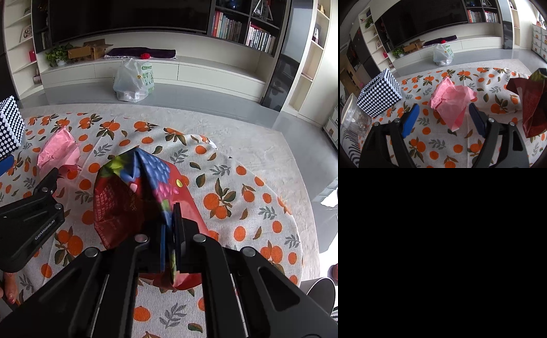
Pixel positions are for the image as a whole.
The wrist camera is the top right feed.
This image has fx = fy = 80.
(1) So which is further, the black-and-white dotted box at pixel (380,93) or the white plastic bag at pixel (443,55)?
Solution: I'd go with the white plastic bag.
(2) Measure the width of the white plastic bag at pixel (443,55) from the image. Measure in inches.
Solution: I'd estimate 13.1 inches.
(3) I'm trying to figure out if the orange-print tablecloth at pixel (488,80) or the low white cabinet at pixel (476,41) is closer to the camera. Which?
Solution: The orange-print tablecloth is nearer the lens.
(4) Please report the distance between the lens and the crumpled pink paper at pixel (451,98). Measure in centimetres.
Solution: I'd say 16.1 centimetres.
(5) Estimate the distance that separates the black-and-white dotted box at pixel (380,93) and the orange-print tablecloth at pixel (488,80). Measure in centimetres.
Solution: About 35.5 centimetres apart.
